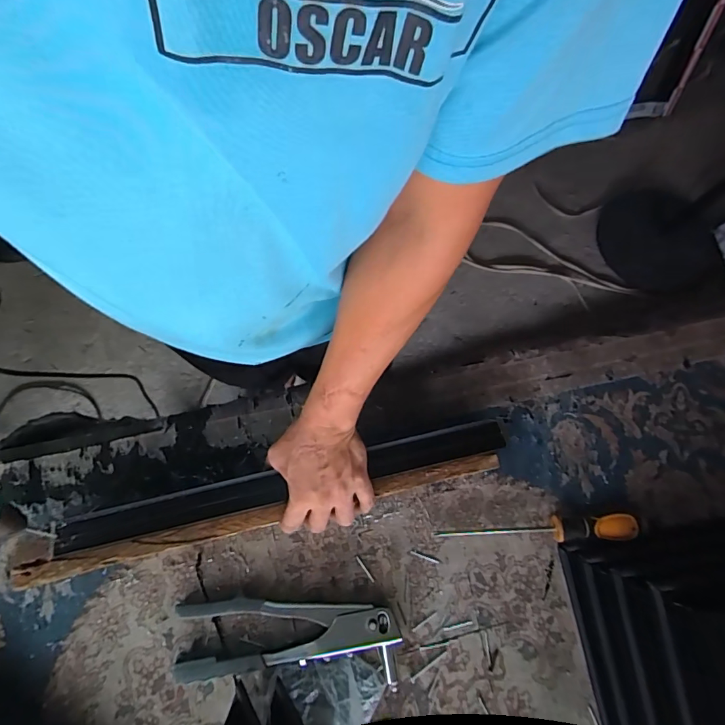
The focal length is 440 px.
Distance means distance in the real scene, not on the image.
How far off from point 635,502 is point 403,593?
30.6 cm

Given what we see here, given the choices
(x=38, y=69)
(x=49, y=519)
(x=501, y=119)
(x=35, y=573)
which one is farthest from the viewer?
(x=49, y=519)

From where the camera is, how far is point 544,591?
51.2cm

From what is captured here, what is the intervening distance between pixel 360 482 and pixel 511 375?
259 millimetres

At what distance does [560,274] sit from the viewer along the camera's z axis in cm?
148.3

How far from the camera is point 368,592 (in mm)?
509

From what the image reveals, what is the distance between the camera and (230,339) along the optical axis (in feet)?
1.186

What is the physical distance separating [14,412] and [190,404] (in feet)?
1.704

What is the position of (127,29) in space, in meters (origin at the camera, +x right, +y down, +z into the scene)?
(-0.079, -0.112, 0.147)

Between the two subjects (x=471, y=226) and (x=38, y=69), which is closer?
(x=38, y=69)

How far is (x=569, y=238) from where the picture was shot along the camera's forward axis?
150.1 centimetres

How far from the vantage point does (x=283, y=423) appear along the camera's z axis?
1.835ft

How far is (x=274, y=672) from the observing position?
0.471 meters

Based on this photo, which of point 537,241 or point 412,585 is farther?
point 537,241

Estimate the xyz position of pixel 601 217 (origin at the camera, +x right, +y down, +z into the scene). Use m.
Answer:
(0.878, -0.535, 1.614)

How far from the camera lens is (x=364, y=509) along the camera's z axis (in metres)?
0.485

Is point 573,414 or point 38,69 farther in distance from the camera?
point 573,414

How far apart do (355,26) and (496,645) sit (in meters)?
0.579

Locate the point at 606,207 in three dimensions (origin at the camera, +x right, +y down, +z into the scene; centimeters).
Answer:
(90.0, -57.1, 161.8)

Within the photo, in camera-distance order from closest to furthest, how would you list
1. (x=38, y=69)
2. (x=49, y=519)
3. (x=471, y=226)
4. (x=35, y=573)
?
1. (x=38, y=69)
2. (x=471, y=226)
3. (x=35, y=573)
4. (x=49, y=519)

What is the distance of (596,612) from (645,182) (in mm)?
1624

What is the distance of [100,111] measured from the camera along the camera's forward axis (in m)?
0.181

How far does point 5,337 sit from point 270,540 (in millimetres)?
1293
